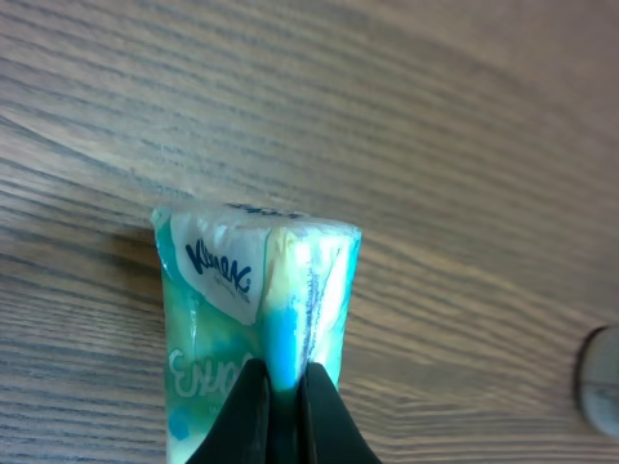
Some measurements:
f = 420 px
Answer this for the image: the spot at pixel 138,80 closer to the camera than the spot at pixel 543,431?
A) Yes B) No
A
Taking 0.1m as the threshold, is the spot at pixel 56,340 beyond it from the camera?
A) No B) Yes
B
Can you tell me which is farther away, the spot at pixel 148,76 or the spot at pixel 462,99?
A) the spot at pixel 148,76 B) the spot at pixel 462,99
B
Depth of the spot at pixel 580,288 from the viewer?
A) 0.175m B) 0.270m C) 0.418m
B
